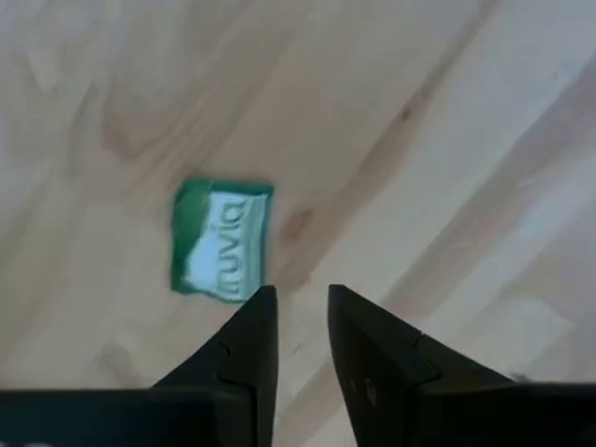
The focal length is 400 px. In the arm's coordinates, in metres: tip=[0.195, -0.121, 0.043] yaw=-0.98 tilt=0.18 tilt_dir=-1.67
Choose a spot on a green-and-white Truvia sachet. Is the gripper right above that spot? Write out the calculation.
Green-and-white Truvia sachet: pixel (221, 240)
Spot straight below the gripper: (270, 216)
Offset right in the image ≈ -0.019 m
Offset up in the image ≈ -0.007 m
Image right, in the arm's axes = (cos(yaw), sin(yaw)) = (cos(-0.98), sin(-0.98)) = (0.557, -0.830)
Image up, in the arm's axes = (-sin(yaw), cos(yaw)) = (0.830, 0.557)
Move = offset right · image right + offset up · image up = -0.019 · (0.557, -0.830) + (-0.007) · (0.830, 0.557) = (-0.016, 0.012) m
Goal = tip + move = (0.195, -0.121) + (-0.016, 0.012) = (0.179, -0.109) m
Distance to move = √((-0.016)² + 0.012²) = 0.02000 m
Lined up (within 0.02 m)? 0.02000 ≥ 0.02, so no
